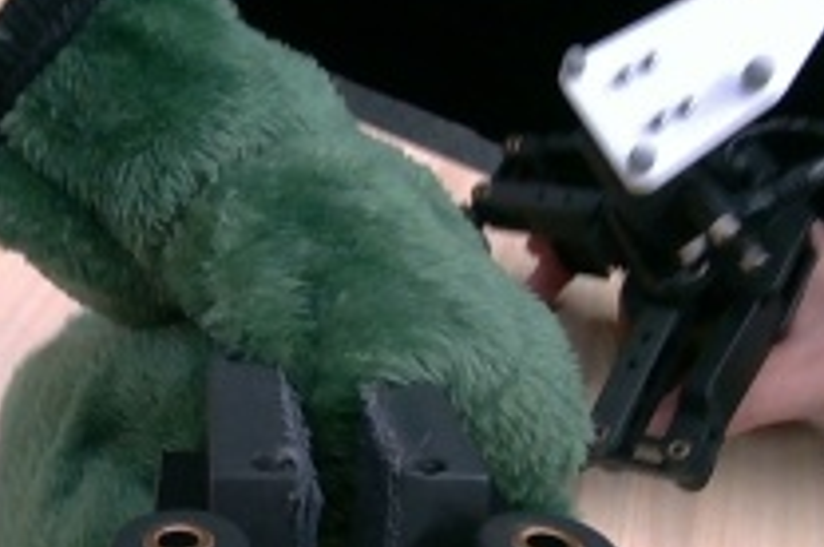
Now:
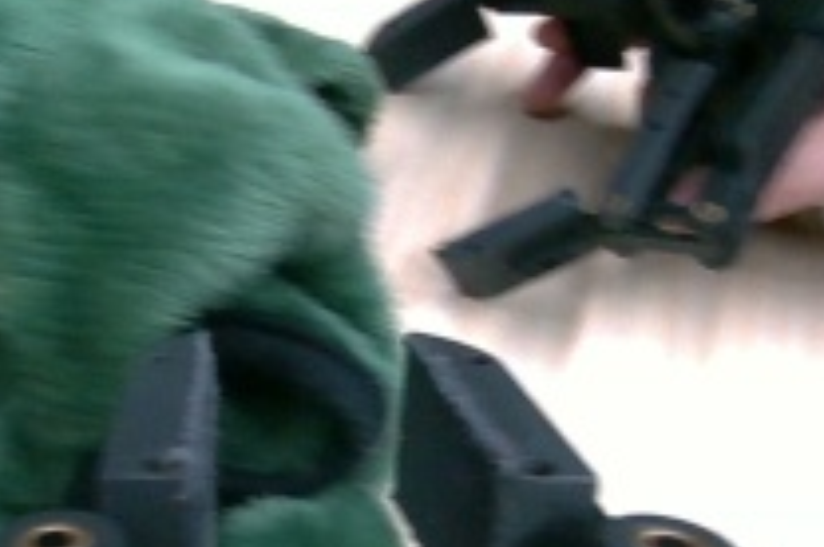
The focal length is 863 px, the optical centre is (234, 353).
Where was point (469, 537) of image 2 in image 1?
on the gripper
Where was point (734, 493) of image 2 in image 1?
out of view
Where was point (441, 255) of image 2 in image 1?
hidden
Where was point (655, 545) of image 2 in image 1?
on the gripper
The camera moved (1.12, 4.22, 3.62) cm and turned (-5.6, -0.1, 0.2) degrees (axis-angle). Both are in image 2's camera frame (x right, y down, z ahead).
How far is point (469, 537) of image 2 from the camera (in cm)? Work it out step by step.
Match in image 1: it moves with the camera, so can't triangulate
Estimated depth ≈ 8.1 cm
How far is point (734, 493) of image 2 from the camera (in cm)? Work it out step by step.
Match in image 1: out of view, so can't triangulate
Estimated depth ≈ 23.0 cm
